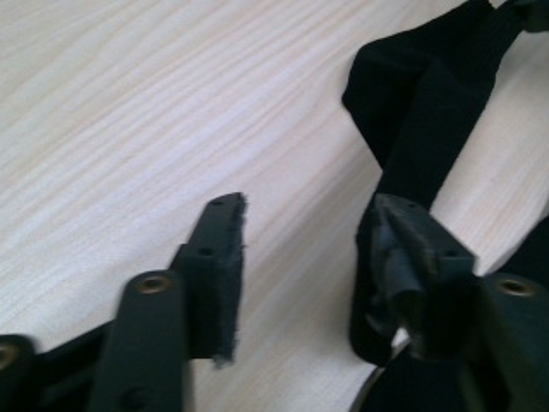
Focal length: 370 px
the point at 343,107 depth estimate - 8.1 inches
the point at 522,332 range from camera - 2.3 inches
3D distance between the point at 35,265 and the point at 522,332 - 6.5 inches
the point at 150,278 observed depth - 2.9 inches
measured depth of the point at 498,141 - 8.4 inches
